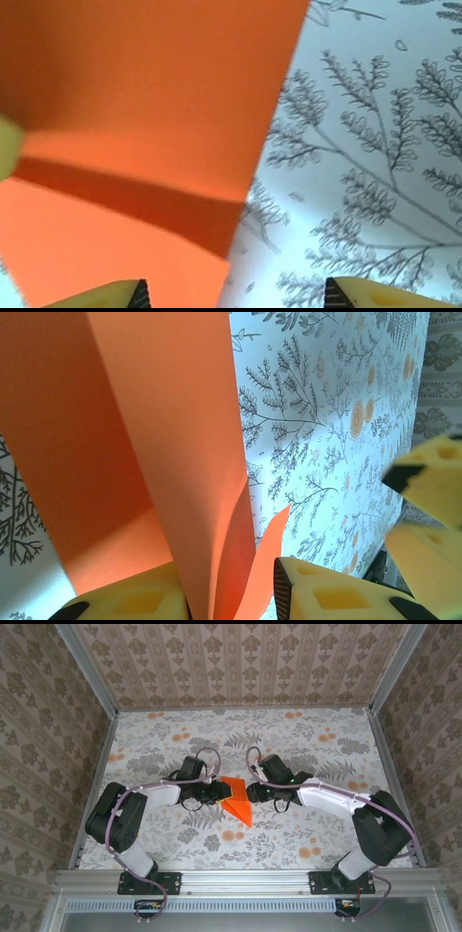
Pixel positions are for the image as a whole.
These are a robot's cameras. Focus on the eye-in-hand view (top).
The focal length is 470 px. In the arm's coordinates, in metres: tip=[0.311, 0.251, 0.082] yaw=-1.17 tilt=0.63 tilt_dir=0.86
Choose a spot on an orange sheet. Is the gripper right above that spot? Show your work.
Orange sheet: pixel (145, 39)
Going straight down, the gripper lands at: (298, 249)
Offset right in the image ≈ -0.046 m
Offset up in the image ≈ 0.072 m
Image right, in the arm's axes = (cos(yaw), sin(yaw)) = (cos(-1.17), sin(-1.17)) = (0.390, -0.921)
Image up, in the arm's axes = (-sin(yaw), cos(yaw)) = (0.921, 0.390)
Move = offset right × image right + offset up × image up = -0.046 × (0.390, -0.921) + 0.072 × (0.921, 0.390) = (0.048, 0.070) m
Target = tip + move = (0.311, 0.251) + (0.048, 0.070) = (0.359, 0.321) m
Length of the move = √(0.048² + 0.070²) = 0.085 m
Lined up (within 0.02 m)? 0.085 ≥ 0.02, so no
